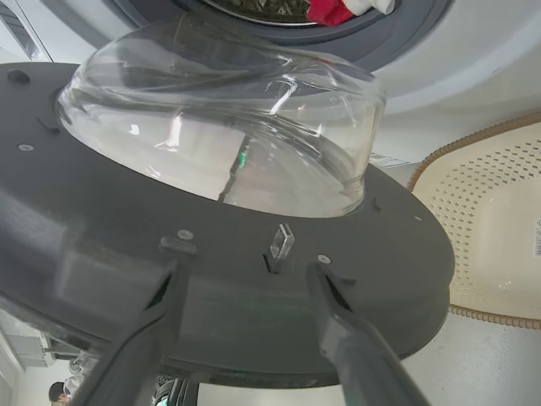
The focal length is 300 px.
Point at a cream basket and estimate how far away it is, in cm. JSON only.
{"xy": [537, 170], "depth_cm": 39.4}
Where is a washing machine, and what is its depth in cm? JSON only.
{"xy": [476, 62], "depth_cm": 29.4}
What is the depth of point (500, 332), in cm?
45.0
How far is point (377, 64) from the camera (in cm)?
34.6
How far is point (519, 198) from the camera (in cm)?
45.1
